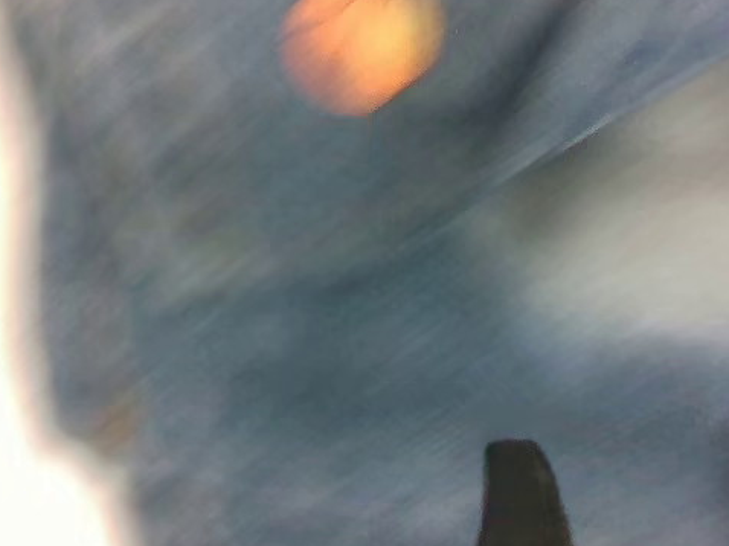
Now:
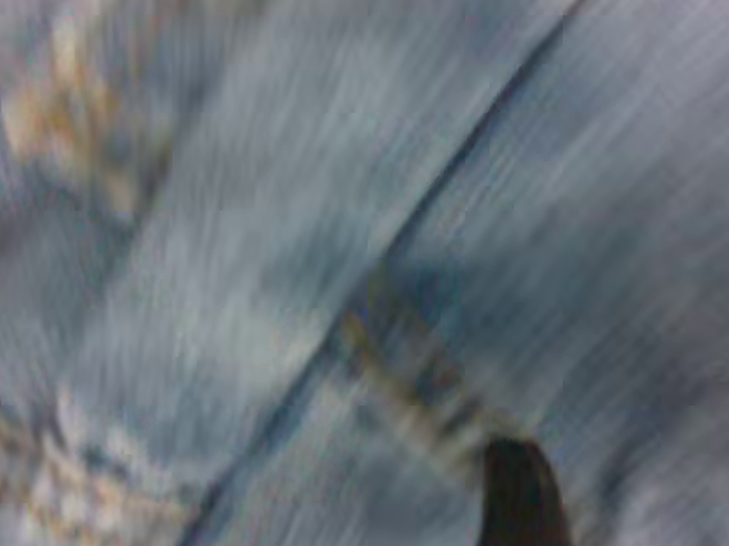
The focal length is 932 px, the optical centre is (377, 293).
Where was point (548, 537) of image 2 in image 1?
on the gripper
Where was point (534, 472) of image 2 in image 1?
on the gripper
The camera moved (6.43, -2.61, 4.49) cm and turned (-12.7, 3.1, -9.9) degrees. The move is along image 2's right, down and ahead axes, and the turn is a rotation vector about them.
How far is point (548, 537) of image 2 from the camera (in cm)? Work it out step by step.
In image 1: it moves with the camera, so can't triangulate
Depth ≈ 10.0 cm
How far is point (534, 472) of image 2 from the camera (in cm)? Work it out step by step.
In image 1: it moves with the camera, so can't triangulate
Depth ≈ 11.5 cm
